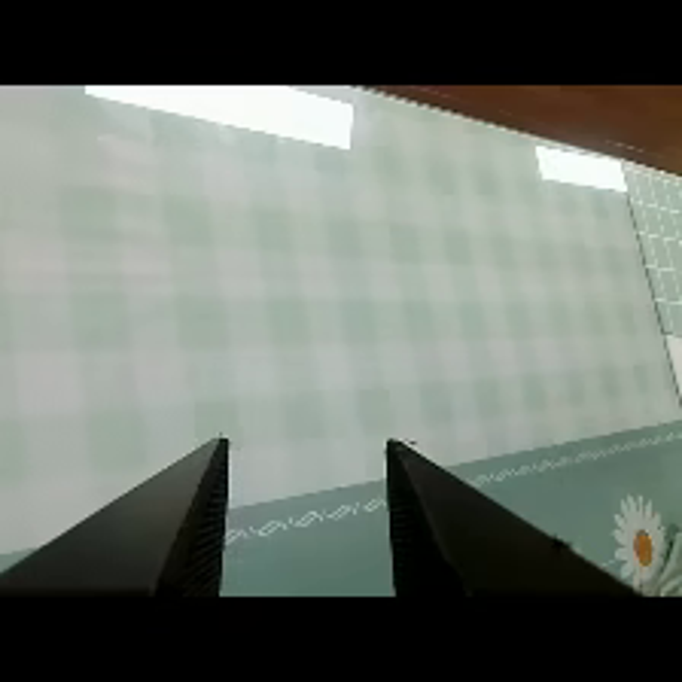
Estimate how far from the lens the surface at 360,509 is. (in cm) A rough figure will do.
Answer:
Roughly 58 cm.
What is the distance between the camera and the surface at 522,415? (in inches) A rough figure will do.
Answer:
Roughly 29 in.
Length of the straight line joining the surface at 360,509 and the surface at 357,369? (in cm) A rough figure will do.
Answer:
Roughly 12 cm.
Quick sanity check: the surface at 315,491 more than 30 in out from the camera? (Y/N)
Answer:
N.
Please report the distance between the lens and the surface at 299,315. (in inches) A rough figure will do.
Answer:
Roughly 23 in.
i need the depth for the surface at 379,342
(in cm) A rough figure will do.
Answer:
Roughly 64 cm.
